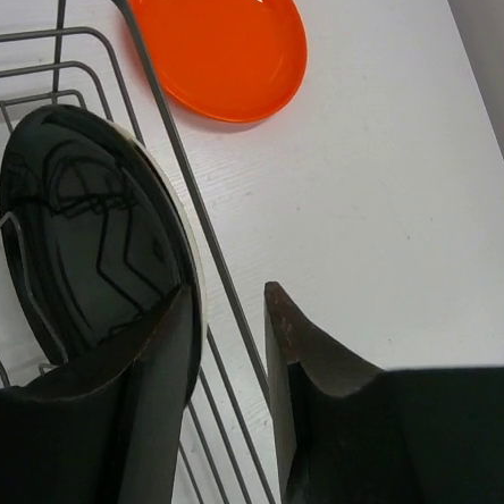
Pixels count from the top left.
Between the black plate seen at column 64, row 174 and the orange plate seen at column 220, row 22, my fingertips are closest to the black plate.
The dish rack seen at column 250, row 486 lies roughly twenty-five centimetres from the fingertips.
